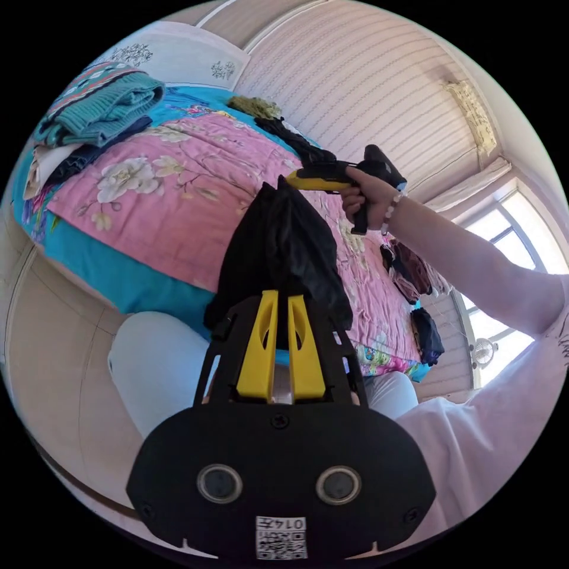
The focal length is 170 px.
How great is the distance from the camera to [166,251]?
21.7 cm

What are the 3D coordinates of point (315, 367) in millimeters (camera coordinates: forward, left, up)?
(69, -12, -35)

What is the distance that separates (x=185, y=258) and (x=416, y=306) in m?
1.450

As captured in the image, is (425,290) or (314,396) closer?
(314,396)

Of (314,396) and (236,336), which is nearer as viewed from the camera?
(314,396)

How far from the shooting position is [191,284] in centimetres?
23.5

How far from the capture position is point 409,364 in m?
0.661

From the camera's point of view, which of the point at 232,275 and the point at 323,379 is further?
the point at 232,275

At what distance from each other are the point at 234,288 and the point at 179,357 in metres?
0.133

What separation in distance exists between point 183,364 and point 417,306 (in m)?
1.497

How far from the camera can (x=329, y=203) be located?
2.348 feet

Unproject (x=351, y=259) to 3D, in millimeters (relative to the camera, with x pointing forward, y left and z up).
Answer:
(591, -240, 115)

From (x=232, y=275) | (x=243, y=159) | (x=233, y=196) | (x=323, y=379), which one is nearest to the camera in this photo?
(x=323, y=379)

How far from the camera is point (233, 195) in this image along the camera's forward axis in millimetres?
329

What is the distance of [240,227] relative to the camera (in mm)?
297

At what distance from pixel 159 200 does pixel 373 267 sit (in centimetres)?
79.8

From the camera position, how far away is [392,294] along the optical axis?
746 millimetres

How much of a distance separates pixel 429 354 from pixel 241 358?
111.3 centimetres

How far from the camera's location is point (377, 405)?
43.4cm

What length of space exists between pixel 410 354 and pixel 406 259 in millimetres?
514

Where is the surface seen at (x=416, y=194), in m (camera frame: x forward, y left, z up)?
(1.826, -1.974, 1.454)

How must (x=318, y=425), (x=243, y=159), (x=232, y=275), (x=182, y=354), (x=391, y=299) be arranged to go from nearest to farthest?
(x=318, y=425), (x=182, y=354), (x=232, y=275), (x=243, y=159), (x=391, y=299)

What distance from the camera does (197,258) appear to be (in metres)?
0.243
